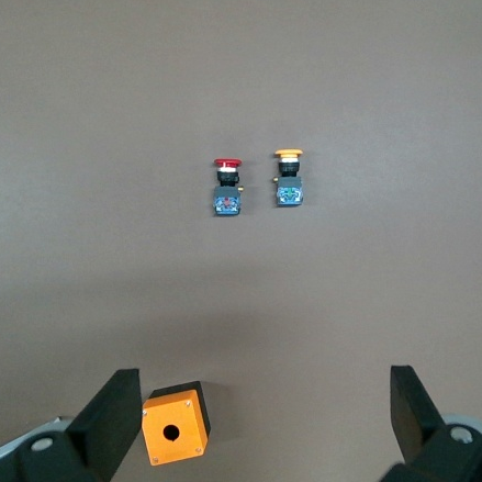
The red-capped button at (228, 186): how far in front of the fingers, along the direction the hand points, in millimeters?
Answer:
Along where the gripper points, the separation between its tips and the red-capped button at (228, 186) is 435mm.
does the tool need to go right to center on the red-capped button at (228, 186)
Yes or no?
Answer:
No.
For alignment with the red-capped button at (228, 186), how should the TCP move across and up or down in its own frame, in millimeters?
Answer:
The sideways and vertical offset from the gripper's axis to the red-capped button at (228, 186) is 74mm left and 57mm up.
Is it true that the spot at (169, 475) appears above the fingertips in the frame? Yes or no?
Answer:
No.
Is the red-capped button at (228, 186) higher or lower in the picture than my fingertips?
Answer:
The red-capped button at (228, 186) is higher in the picture.
